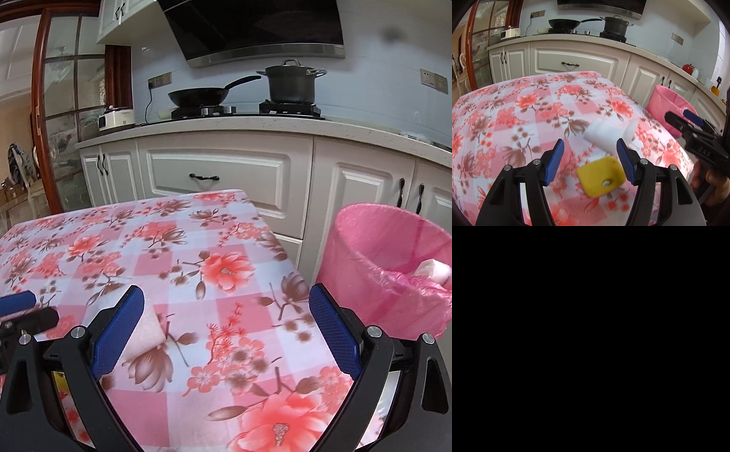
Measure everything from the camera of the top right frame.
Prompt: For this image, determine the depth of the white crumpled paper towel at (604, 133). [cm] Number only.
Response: 18.6

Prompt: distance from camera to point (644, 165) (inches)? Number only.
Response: 2.7

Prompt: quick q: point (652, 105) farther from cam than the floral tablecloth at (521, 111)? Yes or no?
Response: Yes.

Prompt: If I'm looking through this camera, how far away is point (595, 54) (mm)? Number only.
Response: 586

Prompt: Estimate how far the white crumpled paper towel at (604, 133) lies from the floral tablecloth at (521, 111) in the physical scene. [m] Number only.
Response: 0.214

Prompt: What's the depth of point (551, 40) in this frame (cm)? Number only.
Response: 55.9

